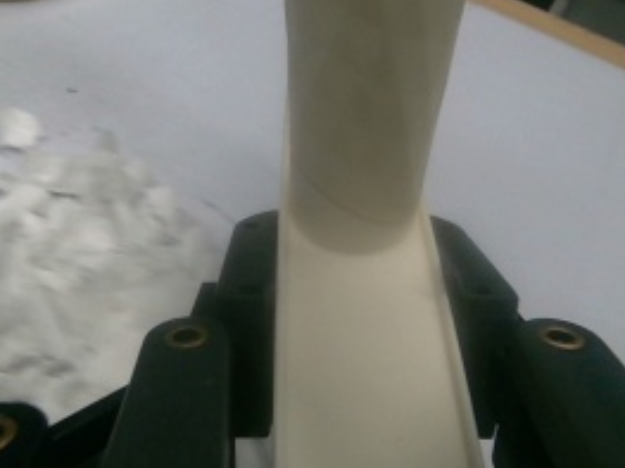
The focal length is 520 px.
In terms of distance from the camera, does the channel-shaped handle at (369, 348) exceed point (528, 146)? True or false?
False
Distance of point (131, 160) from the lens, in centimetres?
20.6 cm
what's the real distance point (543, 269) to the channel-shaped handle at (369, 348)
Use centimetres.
16.3 cm
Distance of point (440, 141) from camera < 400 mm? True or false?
True
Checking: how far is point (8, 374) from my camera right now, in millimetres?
141 mm
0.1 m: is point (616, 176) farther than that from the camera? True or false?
True
